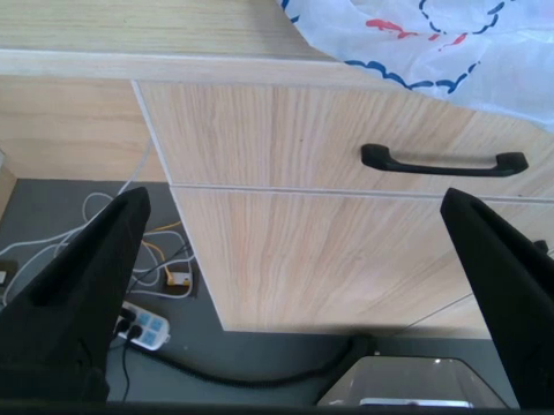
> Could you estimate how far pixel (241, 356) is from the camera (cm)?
95.5 cm from the camera.
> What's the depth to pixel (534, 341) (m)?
It's 0.085 m away.
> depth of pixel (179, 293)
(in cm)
101.2 cm or so.
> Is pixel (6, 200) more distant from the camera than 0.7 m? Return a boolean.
True
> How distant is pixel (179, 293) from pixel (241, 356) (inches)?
~9.2 in
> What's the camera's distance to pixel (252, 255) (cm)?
I'd say 49.0 cm.
